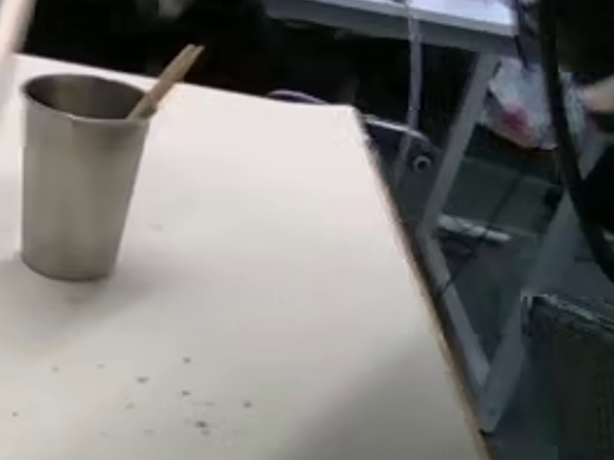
closest to lens, the point at (351,180) or the point at (1,342) = point at (1,342)
Euclidean distance the point at (428,321) to the point at (246,356) (cm) = 11
depth to the point at (246,356) (cm) = 40
the point at (176,384) depth from viewpoint (cm) = 37
